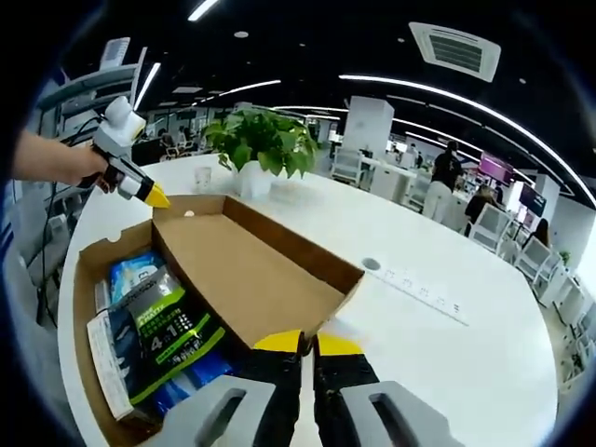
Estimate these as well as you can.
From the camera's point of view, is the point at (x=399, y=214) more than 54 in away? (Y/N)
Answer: N
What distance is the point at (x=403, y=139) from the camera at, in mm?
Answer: I'd estimate 5230 mm.
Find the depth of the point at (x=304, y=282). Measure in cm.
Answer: The camera is 21.3 cm from the point at (x=304, y=282).
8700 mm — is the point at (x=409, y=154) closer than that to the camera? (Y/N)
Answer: Y
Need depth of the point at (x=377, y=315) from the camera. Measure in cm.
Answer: Depth: 27.9 cm.
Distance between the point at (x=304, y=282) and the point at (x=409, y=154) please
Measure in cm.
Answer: ~564.5 cm
